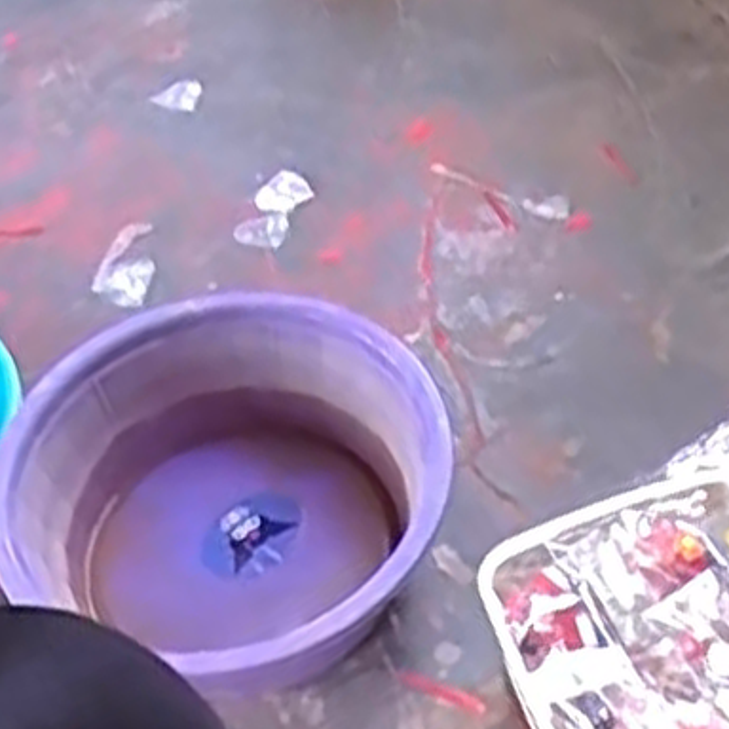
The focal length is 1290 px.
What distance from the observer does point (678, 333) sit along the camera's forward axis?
102.0cm

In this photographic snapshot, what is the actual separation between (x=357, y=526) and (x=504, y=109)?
0.456 metres

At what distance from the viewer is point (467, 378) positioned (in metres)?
0.993

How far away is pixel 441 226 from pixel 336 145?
12.8cm

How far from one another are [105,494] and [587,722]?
0.387 m

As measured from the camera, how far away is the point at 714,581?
2.480ft

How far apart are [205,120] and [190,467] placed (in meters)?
0.432

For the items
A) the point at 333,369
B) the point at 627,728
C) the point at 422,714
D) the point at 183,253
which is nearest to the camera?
the point at 627,728

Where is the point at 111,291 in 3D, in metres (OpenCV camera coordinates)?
(-0.214, -0.062, 1.098)

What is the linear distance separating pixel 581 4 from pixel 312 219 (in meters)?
0.388

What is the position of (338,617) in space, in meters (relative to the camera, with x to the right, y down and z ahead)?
(-0.015, 0.147, 0.759)

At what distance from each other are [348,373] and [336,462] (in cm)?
8.2

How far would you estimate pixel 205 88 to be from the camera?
1241 millimetres

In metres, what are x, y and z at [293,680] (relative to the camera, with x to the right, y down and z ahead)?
(-0.046, 0.204, 0.845)

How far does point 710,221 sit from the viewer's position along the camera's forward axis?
3.593 ft

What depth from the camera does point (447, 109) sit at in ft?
3.908

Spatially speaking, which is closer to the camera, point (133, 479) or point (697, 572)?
point (697, 572)

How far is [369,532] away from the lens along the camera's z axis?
0.932 meters

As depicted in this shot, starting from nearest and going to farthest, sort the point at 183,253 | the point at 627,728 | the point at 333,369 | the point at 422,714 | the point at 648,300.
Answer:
the point at 627,728
the point at 422,714
the point at 333,369
the point at 648,300
the point at 183,253

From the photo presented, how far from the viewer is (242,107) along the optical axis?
123.3cm

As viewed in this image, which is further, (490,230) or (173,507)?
(490,230)

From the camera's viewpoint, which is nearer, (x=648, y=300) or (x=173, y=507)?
(x=173, y=507)

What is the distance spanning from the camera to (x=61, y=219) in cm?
118.3
